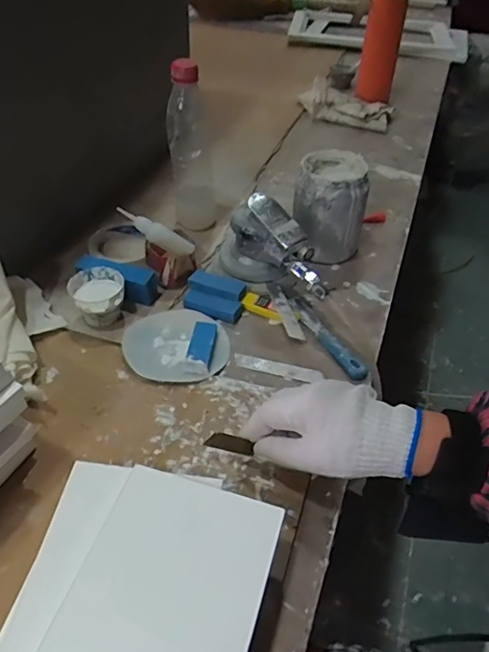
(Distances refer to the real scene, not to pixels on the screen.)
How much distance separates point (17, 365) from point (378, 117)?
2.862 feet

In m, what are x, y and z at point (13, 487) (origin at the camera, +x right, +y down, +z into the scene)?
(-0.201, 0.141, 0.444)

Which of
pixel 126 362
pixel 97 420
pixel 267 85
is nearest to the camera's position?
pixel 97 420

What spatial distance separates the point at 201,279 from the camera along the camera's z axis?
2.077 feet

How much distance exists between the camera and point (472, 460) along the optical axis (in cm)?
37.2

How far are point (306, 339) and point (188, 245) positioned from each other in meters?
0.19

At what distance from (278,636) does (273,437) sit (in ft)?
0.47

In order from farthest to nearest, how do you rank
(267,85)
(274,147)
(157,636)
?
(267,85) > (274,147) > (157,636)

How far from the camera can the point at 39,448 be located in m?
0.47

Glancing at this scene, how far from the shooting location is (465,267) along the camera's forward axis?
2075 mm

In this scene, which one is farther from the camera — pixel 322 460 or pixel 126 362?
pixel 126 362

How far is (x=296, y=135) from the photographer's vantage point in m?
1.05

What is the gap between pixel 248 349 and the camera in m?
0.58

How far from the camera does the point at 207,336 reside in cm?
57.4

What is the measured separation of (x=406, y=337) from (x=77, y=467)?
158.2 centimetres

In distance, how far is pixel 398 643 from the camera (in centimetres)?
108.5

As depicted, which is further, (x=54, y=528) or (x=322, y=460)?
(x=322, y=460)

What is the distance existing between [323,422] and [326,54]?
133.2cm

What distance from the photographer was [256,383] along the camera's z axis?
536 mm

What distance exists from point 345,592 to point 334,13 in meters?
1.69

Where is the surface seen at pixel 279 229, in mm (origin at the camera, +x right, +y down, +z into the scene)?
(41, -112, 595)

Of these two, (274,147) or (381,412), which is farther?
(274,147)

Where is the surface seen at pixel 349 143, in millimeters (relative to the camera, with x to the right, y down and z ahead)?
(212, -369, 1025)
